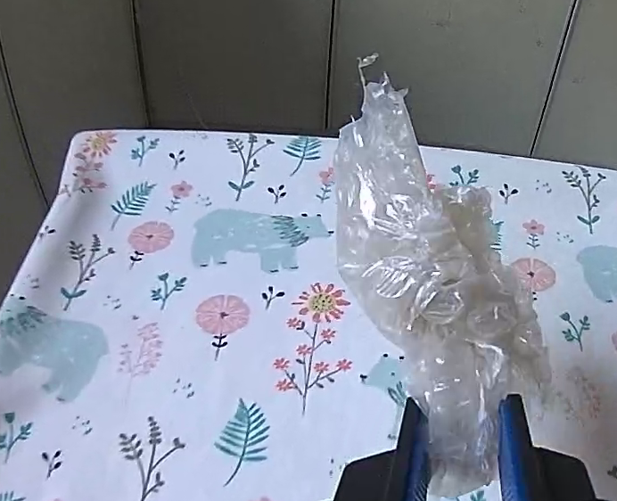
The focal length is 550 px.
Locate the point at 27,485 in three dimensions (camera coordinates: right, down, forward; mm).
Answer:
(-111, 81, 173)

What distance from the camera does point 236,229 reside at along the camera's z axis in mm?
261

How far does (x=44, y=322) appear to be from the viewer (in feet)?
0.73

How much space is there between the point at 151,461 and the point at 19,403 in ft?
0.21

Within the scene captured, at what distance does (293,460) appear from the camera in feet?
0.59

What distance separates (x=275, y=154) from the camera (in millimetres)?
284

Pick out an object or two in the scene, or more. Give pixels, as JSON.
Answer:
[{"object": "crumpled clear wrapper", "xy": [422, 260]}]

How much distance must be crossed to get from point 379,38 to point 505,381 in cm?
87.4

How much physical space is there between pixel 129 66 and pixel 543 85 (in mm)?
770

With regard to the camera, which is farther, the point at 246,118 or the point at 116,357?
the point at 246,118

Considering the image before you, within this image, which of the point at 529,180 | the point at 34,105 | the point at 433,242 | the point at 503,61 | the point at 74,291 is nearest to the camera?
the point at 433,242

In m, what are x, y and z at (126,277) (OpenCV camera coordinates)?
(-0.085, 0.011, 0.243)

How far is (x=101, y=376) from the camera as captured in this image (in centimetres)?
20.7

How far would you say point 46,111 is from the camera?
753 millimetres

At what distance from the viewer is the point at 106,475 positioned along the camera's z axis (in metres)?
0.18

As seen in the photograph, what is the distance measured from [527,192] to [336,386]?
0.15 m

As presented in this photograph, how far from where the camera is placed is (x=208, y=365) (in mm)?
210

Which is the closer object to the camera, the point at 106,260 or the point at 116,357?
the point at 116,357
